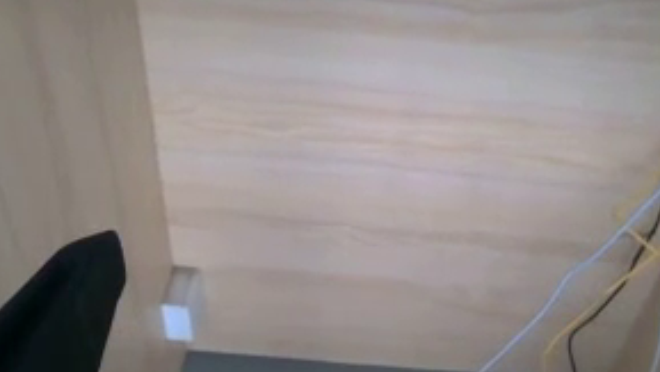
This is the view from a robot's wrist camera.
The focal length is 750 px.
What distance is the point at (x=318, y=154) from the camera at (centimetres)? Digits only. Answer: 102.1
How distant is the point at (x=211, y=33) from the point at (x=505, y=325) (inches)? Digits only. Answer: 25.5
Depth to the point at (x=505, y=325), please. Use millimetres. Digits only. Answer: 1202
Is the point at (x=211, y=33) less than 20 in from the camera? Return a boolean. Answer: false
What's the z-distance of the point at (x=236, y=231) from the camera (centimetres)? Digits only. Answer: 111.8
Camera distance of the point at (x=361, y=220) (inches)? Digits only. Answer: 42.8
